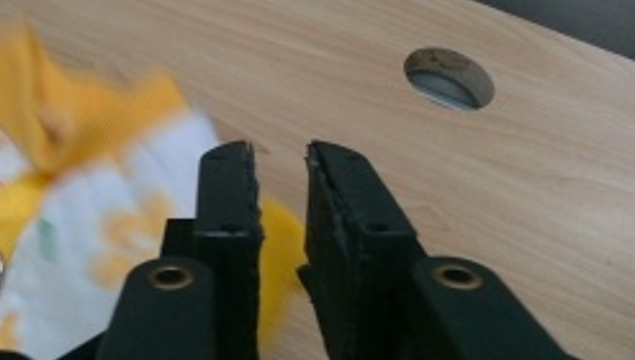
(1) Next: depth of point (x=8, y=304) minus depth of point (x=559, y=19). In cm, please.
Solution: -129.9 cm
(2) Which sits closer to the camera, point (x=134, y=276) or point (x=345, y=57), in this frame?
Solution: Point (x=134, y=276)
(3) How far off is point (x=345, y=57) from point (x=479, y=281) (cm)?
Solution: 24.6 cm
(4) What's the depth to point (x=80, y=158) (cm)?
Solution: 21.7 cm
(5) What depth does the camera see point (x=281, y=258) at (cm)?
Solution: 21.8 cm
